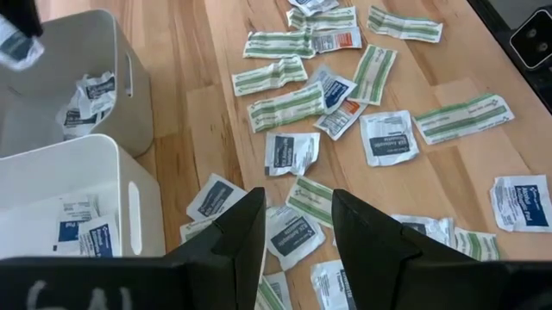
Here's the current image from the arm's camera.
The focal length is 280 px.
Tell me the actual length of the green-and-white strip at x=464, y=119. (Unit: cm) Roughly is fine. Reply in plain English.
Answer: The overall length of the green-and-white strip at x=464, y=119 works out to 9 cm.
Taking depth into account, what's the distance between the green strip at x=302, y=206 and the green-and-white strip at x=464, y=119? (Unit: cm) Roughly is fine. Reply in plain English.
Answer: In the real scene, the green strip at x=302, y=206 and the green-and-white strip at x=464, y=119 are separated by 19 cm, point to point.
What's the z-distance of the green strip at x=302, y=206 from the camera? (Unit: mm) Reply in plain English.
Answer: In camera coordinates, the green strip at x=302, y=206 has a depth of 261 mm.
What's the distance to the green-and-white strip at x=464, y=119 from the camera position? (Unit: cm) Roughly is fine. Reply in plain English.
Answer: The green-and-white strip at x=464, y=119 has a depth from the camera of 28 cm.
